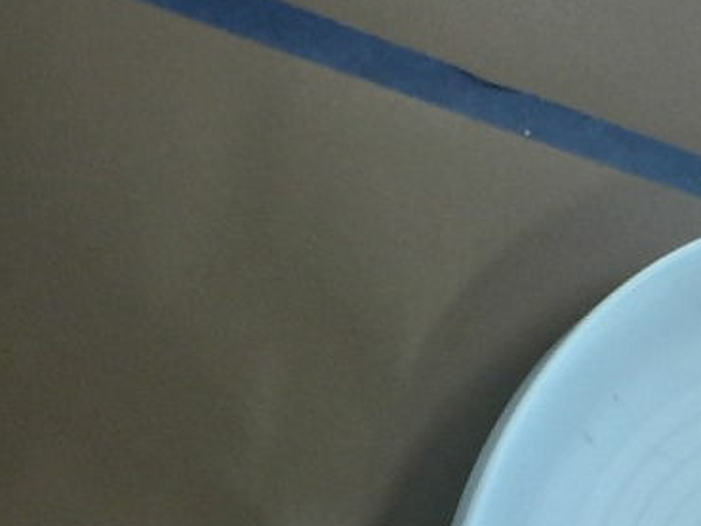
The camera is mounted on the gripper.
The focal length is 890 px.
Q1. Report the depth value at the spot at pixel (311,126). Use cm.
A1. 17.4 cm.

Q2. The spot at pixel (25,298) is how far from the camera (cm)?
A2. 15.7 cm.

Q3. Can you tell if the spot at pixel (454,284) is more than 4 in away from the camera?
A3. Yes.

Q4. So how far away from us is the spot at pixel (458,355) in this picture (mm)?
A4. 182 mm.

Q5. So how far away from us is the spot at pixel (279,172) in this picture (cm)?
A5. 17.2 cm.

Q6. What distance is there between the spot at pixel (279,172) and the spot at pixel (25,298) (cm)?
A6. 5.1 cm.

